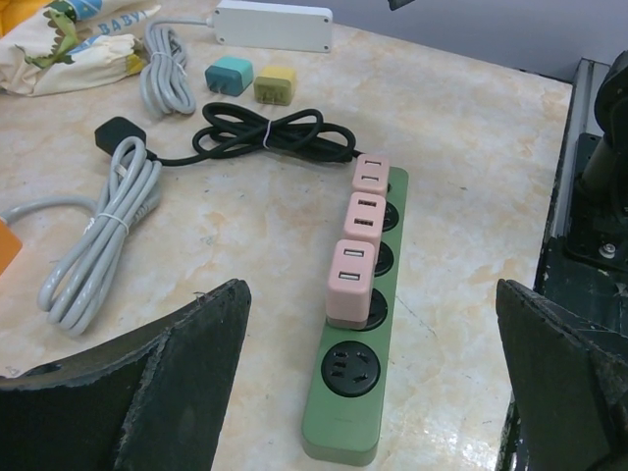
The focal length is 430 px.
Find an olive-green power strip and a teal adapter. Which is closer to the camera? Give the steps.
Olive-green power strip: at (341, 419), depth ≈ 24.5 cm
Teal adapter: at (230, 76), depth ≈ 49.0 cm
Comparison: 24.5 < 49.0
Answer: olive-green power strip
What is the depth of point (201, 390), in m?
0.11
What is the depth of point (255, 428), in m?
0.27
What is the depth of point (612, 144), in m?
0.36
